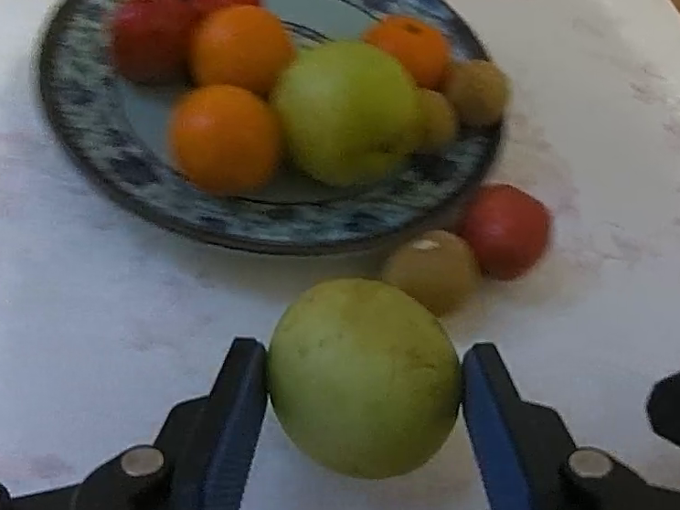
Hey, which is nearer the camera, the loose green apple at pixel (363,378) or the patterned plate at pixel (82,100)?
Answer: the loose green apple
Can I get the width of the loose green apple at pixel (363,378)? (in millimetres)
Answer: 40 millimetres
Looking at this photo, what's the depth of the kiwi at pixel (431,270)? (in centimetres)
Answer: 15.7 centimetres
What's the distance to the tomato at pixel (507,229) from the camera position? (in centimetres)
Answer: 16.9 centimetres
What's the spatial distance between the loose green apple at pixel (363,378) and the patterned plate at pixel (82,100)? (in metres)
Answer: 0.134 metres
